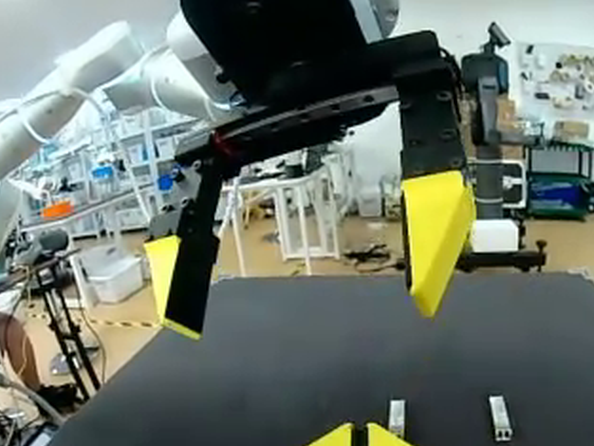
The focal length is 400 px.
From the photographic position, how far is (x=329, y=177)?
126.95 inches

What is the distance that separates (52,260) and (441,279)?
1.562m

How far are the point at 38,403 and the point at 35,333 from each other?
2.348 meters

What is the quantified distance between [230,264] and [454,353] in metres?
2.809

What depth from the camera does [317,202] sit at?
3.113 metres

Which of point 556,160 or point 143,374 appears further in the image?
point 556,160

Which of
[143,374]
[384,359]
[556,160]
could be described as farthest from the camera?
[556,160]

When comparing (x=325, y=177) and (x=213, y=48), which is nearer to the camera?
(x=213, y=48)

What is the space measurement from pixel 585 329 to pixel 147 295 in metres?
2.900

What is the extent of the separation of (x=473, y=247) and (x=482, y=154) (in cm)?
58.8

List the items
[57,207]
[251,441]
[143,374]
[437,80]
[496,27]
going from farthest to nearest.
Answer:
[57,207], [496,27], [143,374], [251,441], [437,80]

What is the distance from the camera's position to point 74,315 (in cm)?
266.6

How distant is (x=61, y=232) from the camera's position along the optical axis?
2.024 m

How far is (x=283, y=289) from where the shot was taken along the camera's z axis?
2.195ft

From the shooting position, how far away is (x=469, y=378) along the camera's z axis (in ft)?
1.198

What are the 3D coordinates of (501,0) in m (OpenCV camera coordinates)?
(1.886, -2.340, 3.203)

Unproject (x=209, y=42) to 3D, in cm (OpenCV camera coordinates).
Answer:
(-4.1, -8.0, 16.3)

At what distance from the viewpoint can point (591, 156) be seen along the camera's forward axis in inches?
125.03

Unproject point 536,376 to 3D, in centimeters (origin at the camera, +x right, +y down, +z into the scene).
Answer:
(24.5, 15.6, 33.8)

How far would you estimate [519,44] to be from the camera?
3263 mm

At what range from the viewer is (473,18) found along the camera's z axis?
3.363 meters

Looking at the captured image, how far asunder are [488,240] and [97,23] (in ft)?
13.332

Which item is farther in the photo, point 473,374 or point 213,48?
point 473,374
